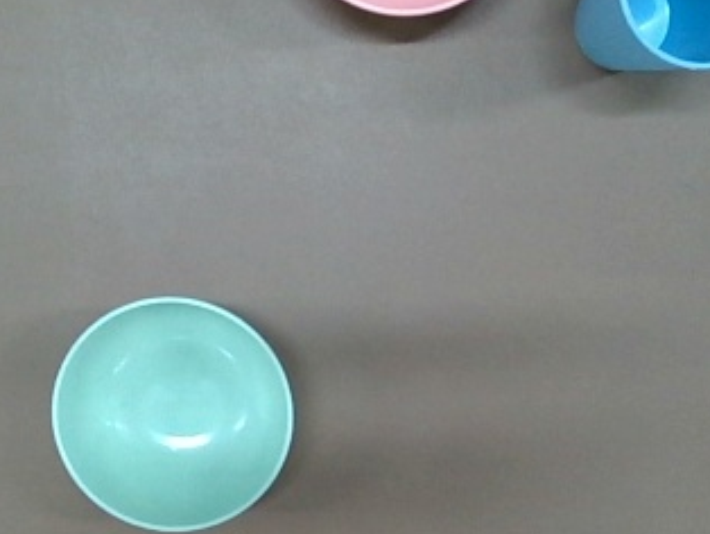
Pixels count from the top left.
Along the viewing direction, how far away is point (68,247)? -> It's 51.8 cm away.
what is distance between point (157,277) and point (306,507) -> I get 17.2 cm.
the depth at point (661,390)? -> 55.0 cm.
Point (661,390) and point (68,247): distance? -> I get 37.2 cm.
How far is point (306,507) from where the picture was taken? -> I'd say 54.2 cm.
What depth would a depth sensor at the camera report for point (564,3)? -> 52.8 cm from the camera.
